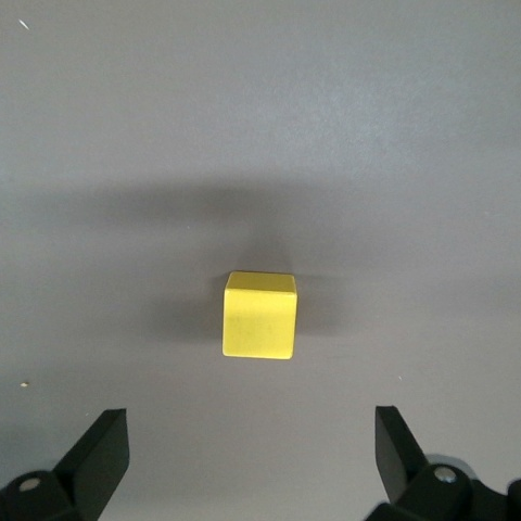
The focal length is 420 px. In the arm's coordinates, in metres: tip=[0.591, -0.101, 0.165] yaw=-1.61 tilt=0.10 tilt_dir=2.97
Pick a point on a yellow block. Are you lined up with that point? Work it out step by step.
Yellow block: at (258, 299)
Where the gripper would land: (264, 306)
Gap right in the picture ≈ -0.004 m
Gap up in the picture ≈ 0.005 m
Picture right, in the arm's axes = (cos(yaw), sin(yaw)) = (cos(-1.61), sin(-1.61)) = (-0.039, -0.999)
Picture up, in the arm's axes = (-sin(yaw), cos(yaw)) = (0.999, -0.039)
Move = gap right * picture right + gap up * picture up = -0.004 * (-0.039, -0.999) + 0.005 * (0.999, -0.039) = (0.005, 0.004) m
Target = tip + move = (0.591, -0.101) + (0.005, 0.004) = (0.596, -0.097) m
Distance to move = sqrt(0.005^2 + 0.004^2) = 0.006 m
Lined up (within 0.02 m)? 0.006 < 0.02, so yes
